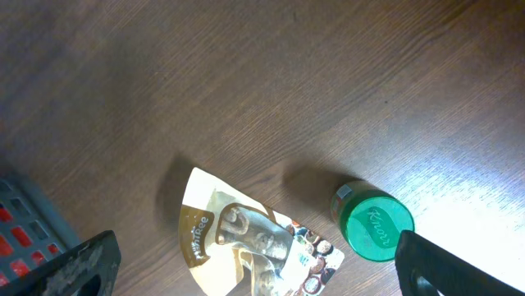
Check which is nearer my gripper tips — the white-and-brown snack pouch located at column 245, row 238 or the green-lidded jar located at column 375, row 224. Between the white-and-brown snack pouch located at column 245, row 238 and the green-lidded jar located at column 375, row 224, the end effector is closest to the green-lidded jar.
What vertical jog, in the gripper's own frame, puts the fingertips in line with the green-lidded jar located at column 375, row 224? The up/down offset of the green-lidded jar located at column 375, row 224 from the tool axis, in the tool frame, is 4.0 inches down.
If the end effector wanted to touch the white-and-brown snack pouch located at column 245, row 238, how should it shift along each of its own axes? The fingertips will meet the white-and-brown snack pouch located at column 245, row 238 after a gripper-frame move of 0.7 inches left, 6.1 inches down and 6.6 inches forward.
